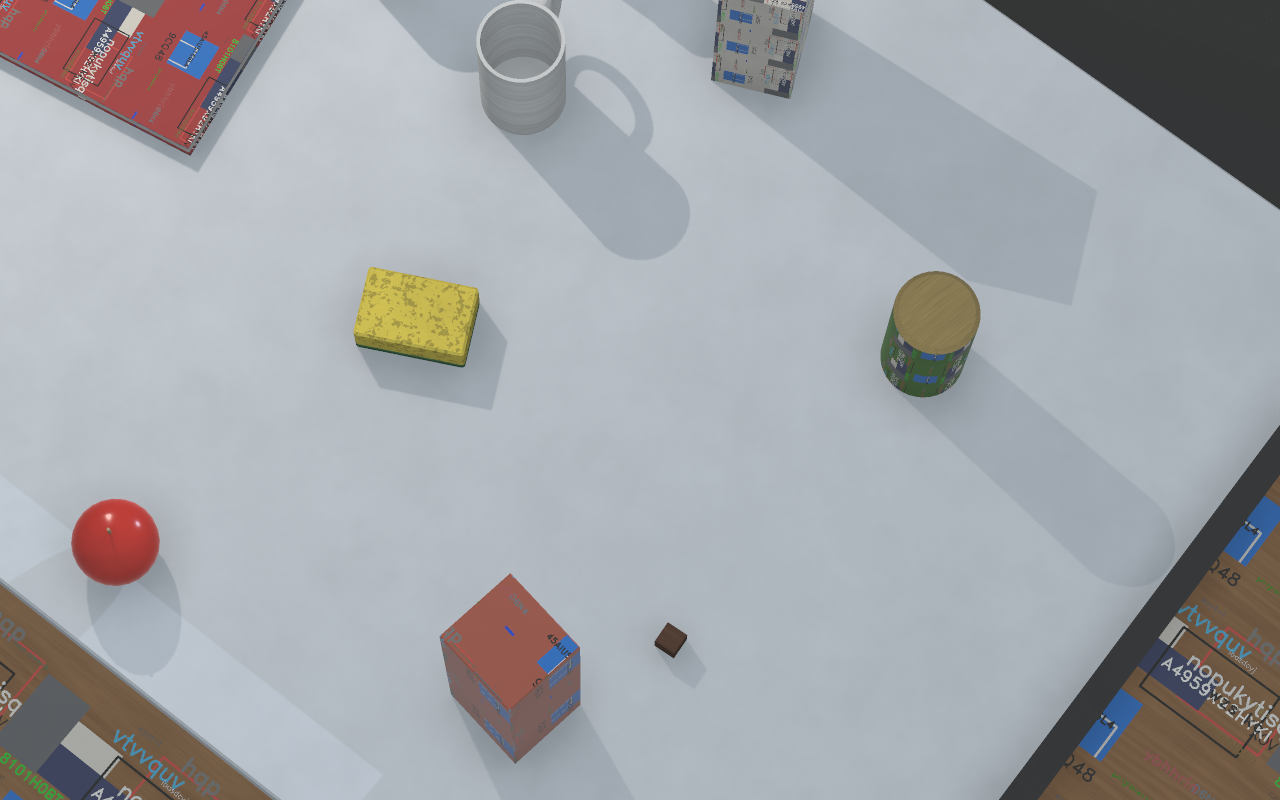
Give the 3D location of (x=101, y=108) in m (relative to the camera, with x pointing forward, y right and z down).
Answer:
(2.632, -0.432, -0.234)

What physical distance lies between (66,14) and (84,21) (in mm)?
16

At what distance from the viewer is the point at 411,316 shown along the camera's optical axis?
255.2 centimetres

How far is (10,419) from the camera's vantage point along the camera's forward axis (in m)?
2.558

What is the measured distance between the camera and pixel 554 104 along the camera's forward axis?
2.599m

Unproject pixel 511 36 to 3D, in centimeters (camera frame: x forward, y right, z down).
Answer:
(260.3, -10.2, -28.9)

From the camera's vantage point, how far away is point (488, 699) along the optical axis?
233.4cm

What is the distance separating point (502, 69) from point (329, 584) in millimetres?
444

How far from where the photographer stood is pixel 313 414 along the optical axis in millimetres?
2563

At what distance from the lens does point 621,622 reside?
8.266ft

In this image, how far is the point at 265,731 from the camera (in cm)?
249.1

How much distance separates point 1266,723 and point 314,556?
3.438 feet

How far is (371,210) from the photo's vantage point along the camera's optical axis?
261.2 cm

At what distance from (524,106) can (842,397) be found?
33.8cm

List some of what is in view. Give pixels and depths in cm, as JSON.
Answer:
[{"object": "block", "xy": [670, 640], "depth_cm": 249.8}, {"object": "box", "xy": [512, 668], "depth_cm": 229.6}]
